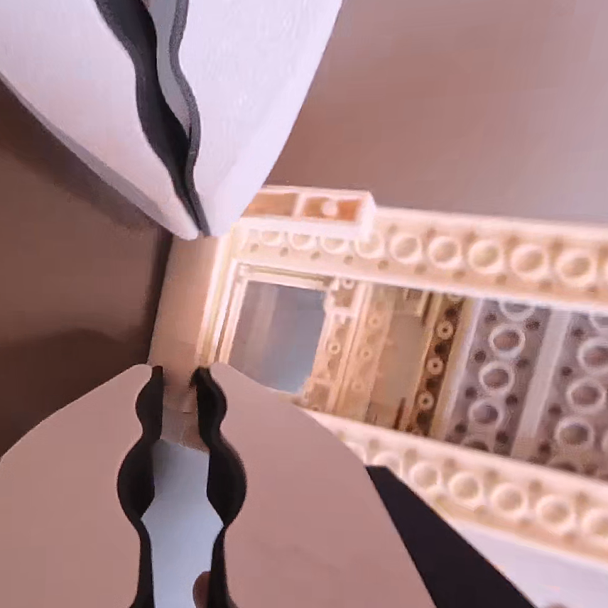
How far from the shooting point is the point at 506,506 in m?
0.124

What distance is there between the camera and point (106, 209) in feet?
0.507

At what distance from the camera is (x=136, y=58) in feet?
0.325

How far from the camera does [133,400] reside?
0.347 ft

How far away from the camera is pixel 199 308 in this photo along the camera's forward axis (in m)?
0.142

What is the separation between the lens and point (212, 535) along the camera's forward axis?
153 millimetres

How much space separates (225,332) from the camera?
14.7 cm

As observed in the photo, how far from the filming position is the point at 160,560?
0.488 feet
